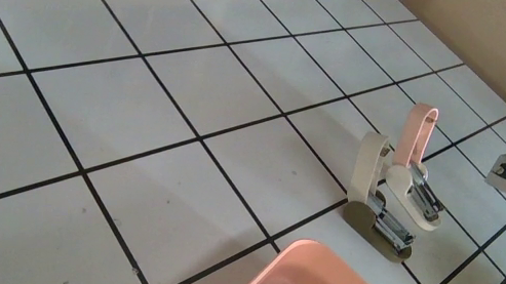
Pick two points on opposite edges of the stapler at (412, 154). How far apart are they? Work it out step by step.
Actual size: about 10.1 cm
Edges: (409, 112), (417, 225)
Size in pixels = sqrt((417 - 409)^2 + (225 - 112)^2) = 113 px
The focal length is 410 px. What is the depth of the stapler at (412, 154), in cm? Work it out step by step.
Distance = focal length * actual size / size in pixels = 410 * 10.1 / 113 = 36.6 cm
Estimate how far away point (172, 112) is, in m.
0.336
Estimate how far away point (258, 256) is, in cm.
28.8
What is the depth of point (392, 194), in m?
0.377
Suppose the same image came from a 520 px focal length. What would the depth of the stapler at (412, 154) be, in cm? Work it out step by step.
Distance = focal length * actual size / size in pixels = 520 * 10.1 / 113 = 46.5 cm
